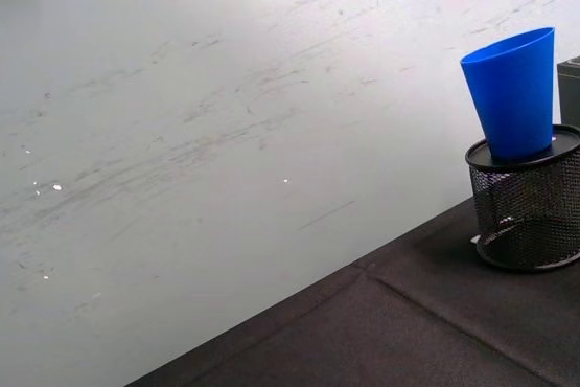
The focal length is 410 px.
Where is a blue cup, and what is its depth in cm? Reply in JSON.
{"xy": [509, 73], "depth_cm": 29.4}
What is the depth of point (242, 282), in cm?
75.0
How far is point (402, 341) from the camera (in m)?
0.334
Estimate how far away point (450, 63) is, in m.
0.733
